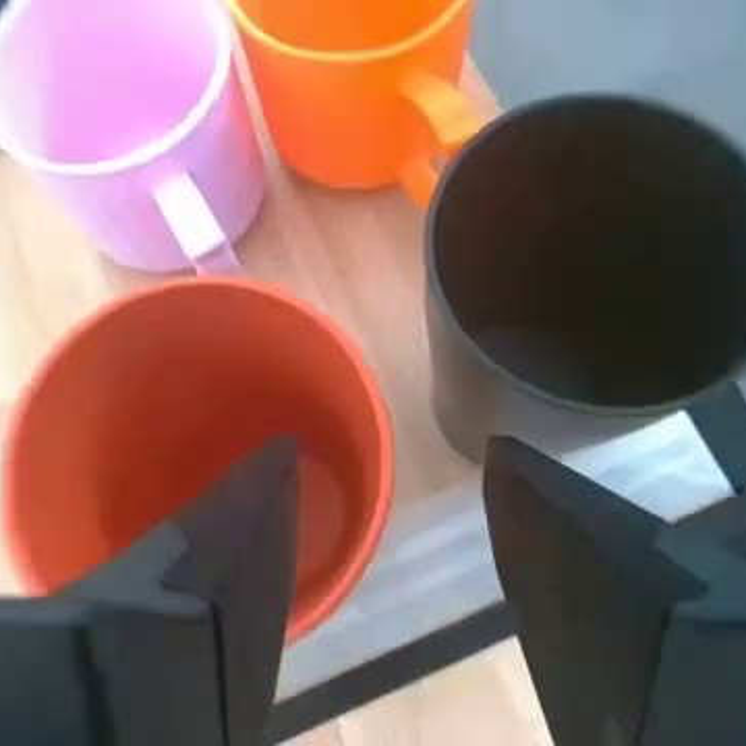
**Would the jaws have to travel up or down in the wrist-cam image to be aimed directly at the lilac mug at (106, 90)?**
up

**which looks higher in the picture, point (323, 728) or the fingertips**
the fingertips

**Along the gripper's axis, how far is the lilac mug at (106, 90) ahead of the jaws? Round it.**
~19 centimetres

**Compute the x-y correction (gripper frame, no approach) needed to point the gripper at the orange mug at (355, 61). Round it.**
0 centimetres to the left, 7 centimetres up

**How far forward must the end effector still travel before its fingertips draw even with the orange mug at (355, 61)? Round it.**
~13 centimetres

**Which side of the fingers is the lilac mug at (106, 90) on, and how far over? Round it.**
10 centimetres to the left

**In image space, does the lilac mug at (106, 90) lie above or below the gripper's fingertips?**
above

